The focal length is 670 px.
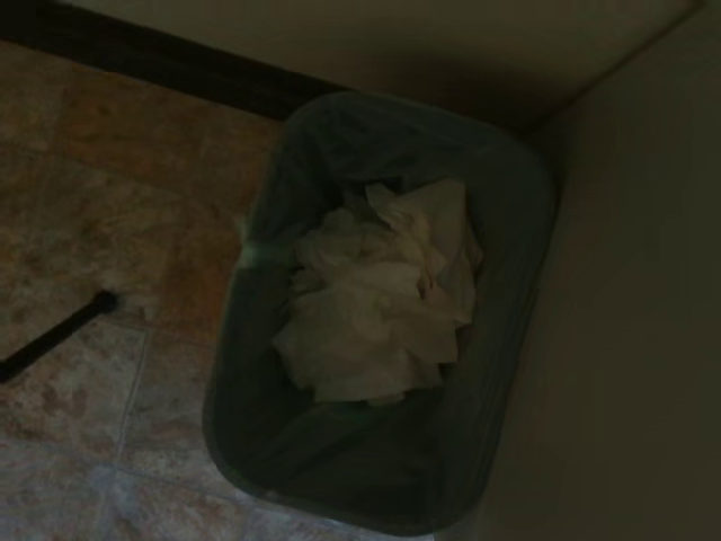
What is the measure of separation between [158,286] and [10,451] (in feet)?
1.062

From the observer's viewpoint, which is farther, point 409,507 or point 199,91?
point 199,91

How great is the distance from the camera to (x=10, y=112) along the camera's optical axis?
1.013m

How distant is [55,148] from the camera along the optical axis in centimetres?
101.4

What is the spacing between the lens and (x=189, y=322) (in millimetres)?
1014

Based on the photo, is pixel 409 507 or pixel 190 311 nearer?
pixel 409 507

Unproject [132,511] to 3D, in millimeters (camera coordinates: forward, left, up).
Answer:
(1010, 352, -351)

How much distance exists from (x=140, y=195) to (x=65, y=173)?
11.4cm

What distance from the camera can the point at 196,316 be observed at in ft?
3.329

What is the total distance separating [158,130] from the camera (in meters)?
1.019

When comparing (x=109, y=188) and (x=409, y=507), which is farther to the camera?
(x=109, y=188)

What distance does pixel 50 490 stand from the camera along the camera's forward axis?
39.66 inches

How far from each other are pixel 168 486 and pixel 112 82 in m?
0.609

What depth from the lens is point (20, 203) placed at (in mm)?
1012

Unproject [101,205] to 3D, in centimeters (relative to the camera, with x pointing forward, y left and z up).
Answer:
(101.5, 40.0, 10.3)

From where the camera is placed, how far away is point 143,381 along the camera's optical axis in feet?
3.316

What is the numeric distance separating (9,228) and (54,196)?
81mm
